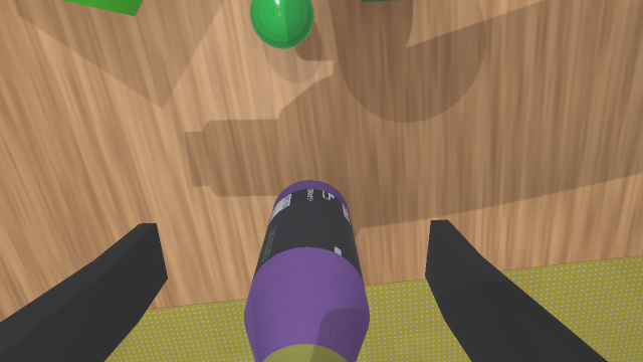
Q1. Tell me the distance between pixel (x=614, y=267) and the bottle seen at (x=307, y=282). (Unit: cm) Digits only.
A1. 162.0

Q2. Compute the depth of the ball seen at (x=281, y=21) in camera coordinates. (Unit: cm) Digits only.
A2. 15.2

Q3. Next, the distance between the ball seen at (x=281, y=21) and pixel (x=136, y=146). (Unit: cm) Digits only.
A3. 11.2

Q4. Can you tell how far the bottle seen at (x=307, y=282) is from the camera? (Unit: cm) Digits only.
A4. 11.8

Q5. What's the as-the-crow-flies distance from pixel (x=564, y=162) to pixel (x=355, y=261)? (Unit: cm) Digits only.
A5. 15.0

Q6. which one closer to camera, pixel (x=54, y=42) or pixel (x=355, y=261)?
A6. pixel (x=355, y=261)

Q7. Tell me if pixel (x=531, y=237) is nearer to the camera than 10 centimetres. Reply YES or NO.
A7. NO

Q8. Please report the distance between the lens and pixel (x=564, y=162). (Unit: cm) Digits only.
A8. 20.6

